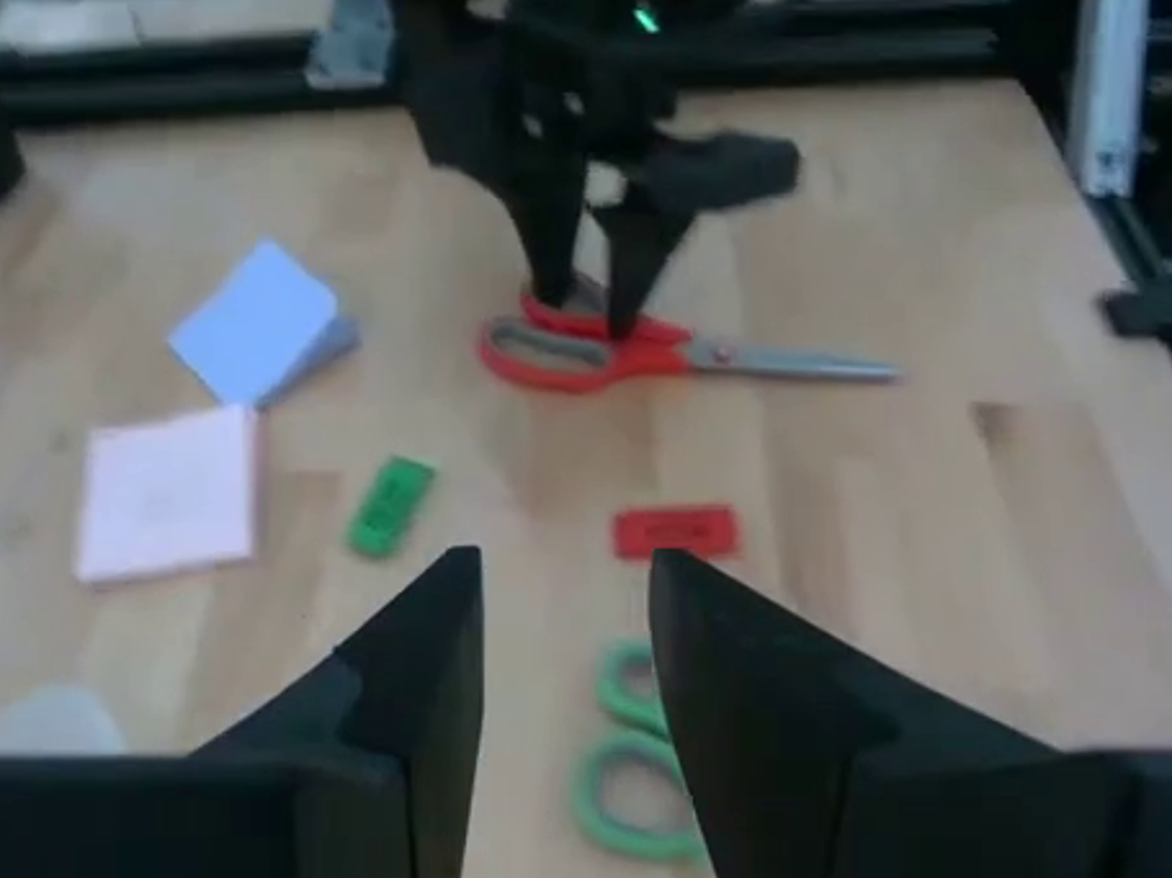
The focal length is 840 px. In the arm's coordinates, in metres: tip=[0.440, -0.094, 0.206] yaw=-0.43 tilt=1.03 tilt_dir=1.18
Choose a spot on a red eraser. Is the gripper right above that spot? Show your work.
Red eraser: at (696, 529)
Where the gripper would land: below the picture
Error right in the picture ≈ 0.058 m
Error up in the picture ≈ 0.131 m
Picture right, in the arm's axes = (cos(yaw), sin(yaw)) = (cos(-0.43), sin(-0.43)) = (0.909, -0.417)
Picture up, in the arm's axes = (-sin(yaw), cos(yaw)) = (0.417, 0.909)
Move = error right × picture right + error up × picture up = 0.058 × (0.909, -0.417) + 0.131 × (0.417, 0.909) = (0.107, 0.095) m
New position = tip + move = (0.440, -0.094) + (0.107, 0.095) = (0.547, 0.001) m
Length of the move = √(0.107² + 0.095²) = 0.143 m
Lined up (within 0.02 m)? 0.143 ≥ 0.02, so no
